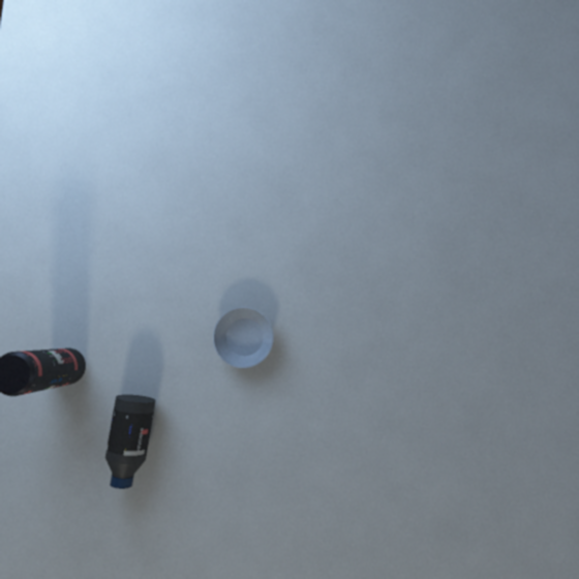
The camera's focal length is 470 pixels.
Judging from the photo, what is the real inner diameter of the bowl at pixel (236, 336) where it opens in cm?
approx. 8.2 centimetres
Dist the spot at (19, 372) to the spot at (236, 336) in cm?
approx. 27.3 centimetres
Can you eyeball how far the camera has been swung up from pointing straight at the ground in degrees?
approx. 6°
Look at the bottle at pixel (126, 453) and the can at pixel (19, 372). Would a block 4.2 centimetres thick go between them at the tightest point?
yes
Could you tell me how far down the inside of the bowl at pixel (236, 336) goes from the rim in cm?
approx. 1.7 centimetres
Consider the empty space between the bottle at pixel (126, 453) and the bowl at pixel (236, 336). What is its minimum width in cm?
approx. 10.7 centimetres
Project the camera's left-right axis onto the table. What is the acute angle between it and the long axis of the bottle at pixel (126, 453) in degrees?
approx. 82°
